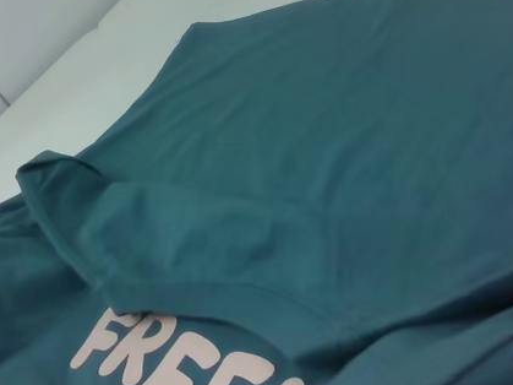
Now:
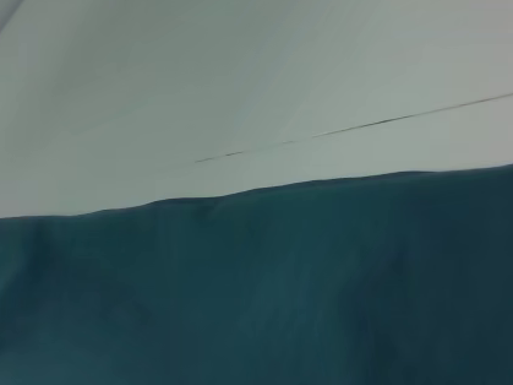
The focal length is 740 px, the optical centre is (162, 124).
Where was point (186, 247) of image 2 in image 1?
[425, 2]
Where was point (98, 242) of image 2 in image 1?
[333, 8]
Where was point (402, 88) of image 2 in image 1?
out of view
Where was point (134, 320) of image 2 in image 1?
[366, 54]
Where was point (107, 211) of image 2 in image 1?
out of view
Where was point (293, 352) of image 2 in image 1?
out of view
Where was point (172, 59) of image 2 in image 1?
out of view
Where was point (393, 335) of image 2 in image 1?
out of view
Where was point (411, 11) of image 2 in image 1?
out of view
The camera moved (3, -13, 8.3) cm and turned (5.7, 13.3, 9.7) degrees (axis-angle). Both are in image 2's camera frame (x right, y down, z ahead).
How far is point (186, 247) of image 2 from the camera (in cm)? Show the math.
Same point in image 1: (425, 2)
Lens distortion: small
With the camera's turn undone = (425, 2) rotated by (-5.7, -13.3, -9.7) degrees = (225, 55)
Parallax in y = 55 − 247 = -192 px
Pixels from centre = 55 − 124 = -69 px
Depth = (focal length × move down − pixels from centre × move ahead) / parallax = (740 × (-13) − (-69) × 8.3) / (-192) = (-9620 − (-572.7)) / (-192) = -9047.3 / (-192) = 47.1 cm
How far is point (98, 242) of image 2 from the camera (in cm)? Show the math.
Same point in image 1: (333, 8)
Lens distortion: small
With the camera's turn undone = (333, 8) rotated by (-5.7, -13.3, -9.7) degrees = (143, 72)
Parallax in y = 72 − 242 = -170 px
Pixels from centre = 72 − 124 = -52 px
Depth = (focal length × move down − pixels from centre × move ahead) / parallax = (740 × (-13) − (-52) × 8.3) / (-170) = (-9620 − (-431.6)) / (-170) = -9188.4 / (-170) = 54.0 cm
